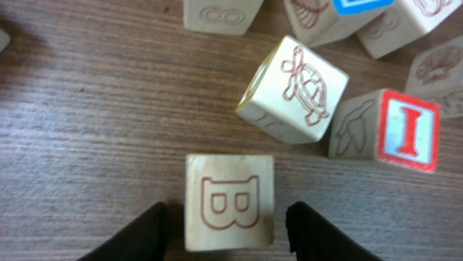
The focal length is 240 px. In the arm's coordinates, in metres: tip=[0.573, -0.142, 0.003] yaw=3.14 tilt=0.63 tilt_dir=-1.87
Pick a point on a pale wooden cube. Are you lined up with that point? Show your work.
Pale wooden cube: at (228, 205)
Spot straight below the gripper: (229, 214)
Error right in the image ≈ -0.004 m
Error up in the image ≈ 0.007 m
Image right, in the arm's axes = (cos(yaw), sin(yaw)) = (cos(3.14), sin(3.14)) = (-1.000, 0.002)
Image up, in the arm's axes = (-sin(yaw), cos(yaw)) = (-0.002, -1.000)
Move = error right · image right + error up · image up = -0.004 · (-1.000, 0.002) + 0.007 · (-0.002, -1.000) = (0.004, -0.007) m
Target = tip + move = (0.573, -0.142) + (0.004, -0.007) = (0.577, -0.149) m
Distance to move = √(0.004² + (-0.007)²) = 0.008 m
Lined up (within 0.02 m)? 0.008 < 0.02, so yes
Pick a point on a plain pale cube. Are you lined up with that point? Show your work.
Plain pale cube: at (215, 17)
Spot straight below the gripper: (229, 214)
Error right in the image ≈ -0.008 m
Error up in the image ≈ 0.083 m
Image right, in the arm's axes = (cos(yaw), sin(yaw)) = (cos(3.14), sin(3.14)) = (-1.000, 0.002)
Image up, in the arm's axes = (-sin(yaw), cos(yaw)) = (-0.002, -1.000)
Move = error right · image right + error up · image up = -0.008 · (-1.000, 0.002) + 0.083 · (-0.002, -1.000) = (0.008, -0.083) m
Target = tip + move = (0.573, -0.142) + (0.008, -0.083) = (0.581, -0.225) m
Distance to move = √(0.008² + (-0.083)²) = 0.083 m
Lined up (within 0.02 m)? 0.083 ≥ 0.02, so no
